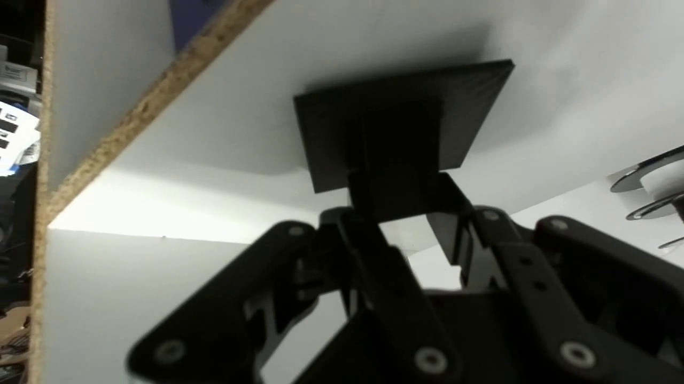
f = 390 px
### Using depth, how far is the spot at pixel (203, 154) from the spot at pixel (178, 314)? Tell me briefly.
Roughly 6.8 centimetres in a straight line.

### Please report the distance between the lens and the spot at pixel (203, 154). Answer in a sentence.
The spot at pixel (203, 154) sits about 13.9 centimetres away.

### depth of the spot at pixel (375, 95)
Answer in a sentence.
I'd estimate 12.1 centimetres.

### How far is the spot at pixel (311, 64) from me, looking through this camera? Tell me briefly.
Roughly 11.2 centimetres from the viewpoint.

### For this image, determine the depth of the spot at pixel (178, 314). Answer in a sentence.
It's roughly 8.7 centimetres from the lens.

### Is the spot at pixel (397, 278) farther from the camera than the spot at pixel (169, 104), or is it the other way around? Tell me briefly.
Looks like the spot at pixel (169, 104).

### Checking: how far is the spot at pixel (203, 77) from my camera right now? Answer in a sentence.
It's roughly 10.7 centimetres from the lens.

